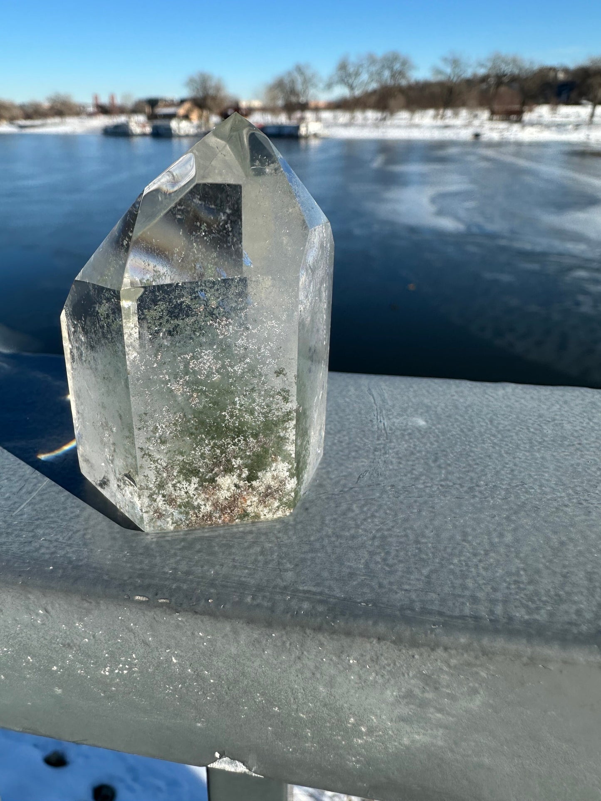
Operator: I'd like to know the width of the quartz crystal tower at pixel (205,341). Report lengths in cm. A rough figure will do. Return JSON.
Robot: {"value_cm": 5}
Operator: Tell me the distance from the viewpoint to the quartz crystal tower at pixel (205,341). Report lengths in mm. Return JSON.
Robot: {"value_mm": 151}
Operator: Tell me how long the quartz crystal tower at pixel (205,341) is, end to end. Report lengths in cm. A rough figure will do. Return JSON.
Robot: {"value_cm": 8}
